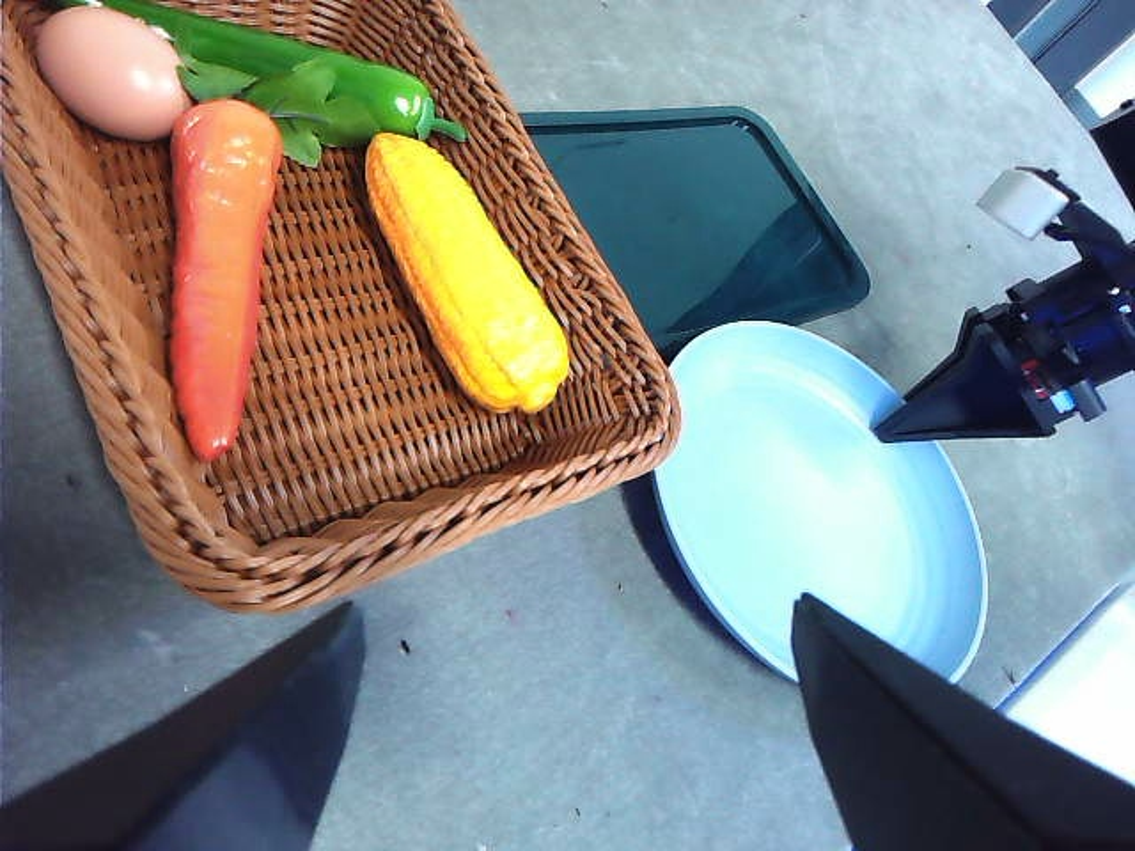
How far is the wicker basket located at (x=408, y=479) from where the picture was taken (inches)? about 12.2 in
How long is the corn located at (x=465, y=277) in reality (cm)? about 13.7 cm
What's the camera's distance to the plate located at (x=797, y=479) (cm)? about 42.3 cm
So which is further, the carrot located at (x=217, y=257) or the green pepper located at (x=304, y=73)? the green pepper
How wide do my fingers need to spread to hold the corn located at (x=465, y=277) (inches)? about 1.7 in
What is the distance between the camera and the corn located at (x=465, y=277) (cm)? about 31.4 cm
